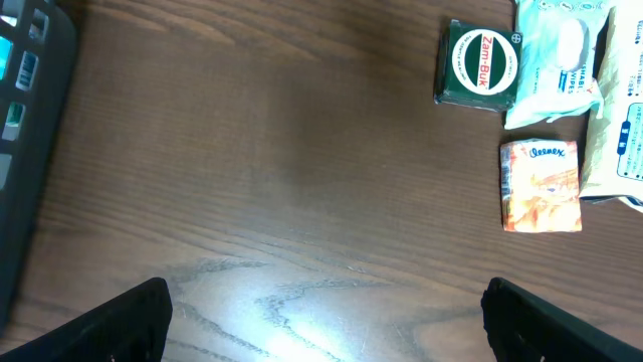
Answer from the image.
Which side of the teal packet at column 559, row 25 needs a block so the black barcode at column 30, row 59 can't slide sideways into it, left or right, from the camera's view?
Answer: left
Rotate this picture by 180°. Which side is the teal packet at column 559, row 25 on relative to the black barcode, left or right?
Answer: left
